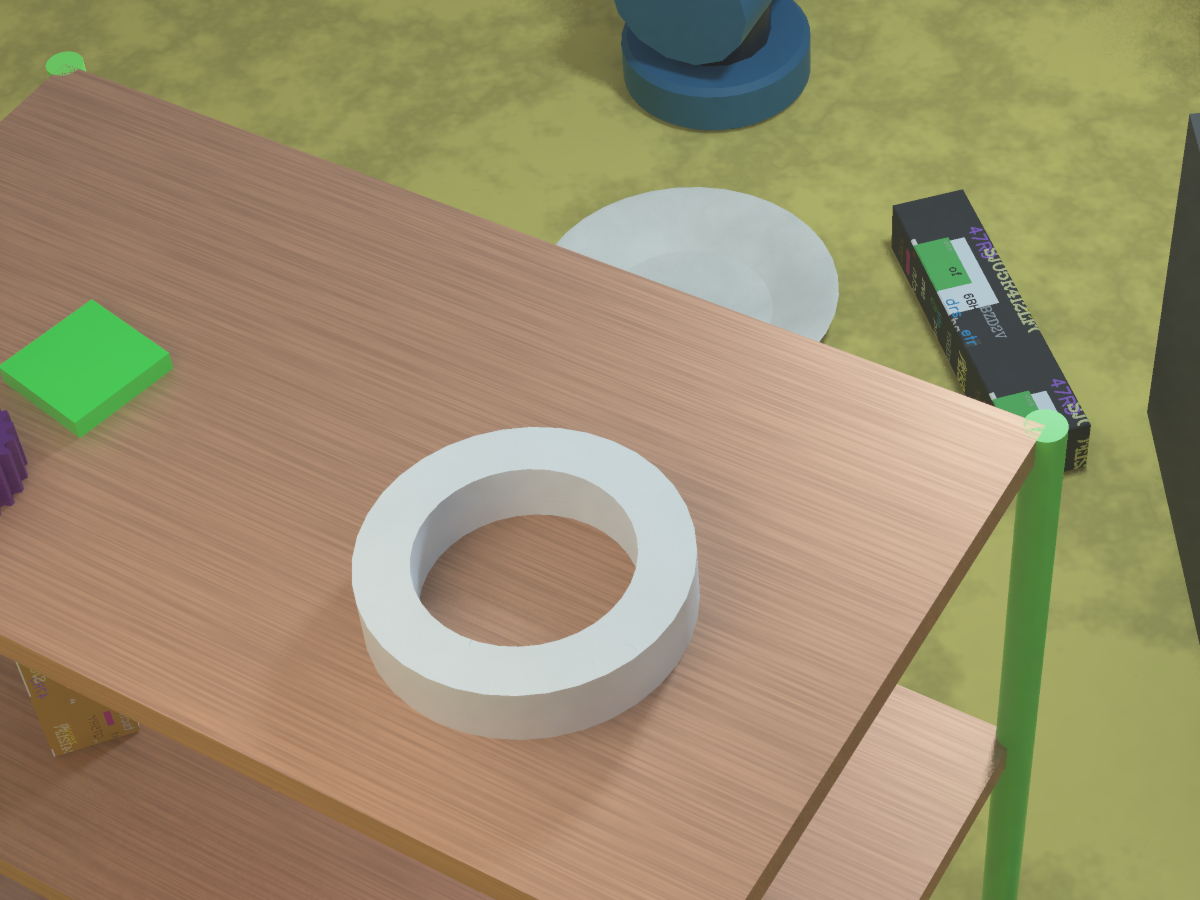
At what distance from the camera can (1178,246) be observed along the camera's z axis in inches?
50.28

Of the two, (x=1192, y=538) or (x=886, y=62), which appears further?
(x=886, y=62)

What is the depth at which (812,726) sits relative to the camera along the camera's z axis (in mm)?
792

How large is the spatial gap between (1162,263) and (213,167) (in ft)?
2.248

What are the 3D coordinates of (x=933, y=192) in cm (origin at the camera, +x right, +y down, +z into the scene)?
(20.7, -16.0, 152.7)

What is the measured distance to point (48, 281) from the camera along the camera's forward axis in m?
0.956

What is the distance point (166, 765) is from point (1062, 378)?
57.8cm

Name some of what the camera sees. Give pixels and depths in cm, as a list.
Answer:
- box [982,314]: 140.4 cm

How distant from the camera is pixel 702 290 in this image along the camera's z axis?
1.478 meters

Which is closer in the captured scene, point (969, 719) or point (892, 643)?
point (892, 643)

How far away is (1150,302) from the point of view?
145.1 centimetres

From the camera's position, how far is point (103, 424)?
2.963 ft

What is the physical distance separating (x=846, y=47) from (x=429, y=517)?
872 mm

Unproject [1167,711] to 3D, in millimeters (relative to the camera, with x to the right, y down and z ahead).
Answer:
(289, 133, 1257)

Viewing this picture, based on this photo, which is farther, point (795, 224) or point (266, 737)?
point (795, 224)

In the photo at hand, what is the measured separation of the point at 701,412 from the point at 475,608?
0.381 feet

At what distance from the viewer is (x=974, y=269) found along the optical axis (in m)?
1.428

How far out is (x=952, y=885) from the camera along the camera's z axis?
3.929 feet
